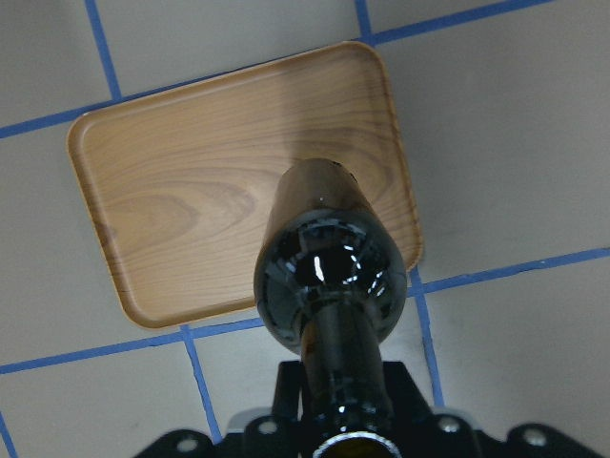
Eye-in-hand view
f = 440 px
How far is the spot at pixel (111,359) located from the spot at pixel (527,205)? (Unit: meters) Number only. 0.456
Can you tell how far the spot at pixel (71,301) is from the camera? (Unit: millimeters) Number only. 462
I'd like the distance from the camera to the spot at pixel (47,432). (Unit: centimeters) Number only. 49.5
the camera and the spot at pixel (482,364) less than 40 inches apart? yes
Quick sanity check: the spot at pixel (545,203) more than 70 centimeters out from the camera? no
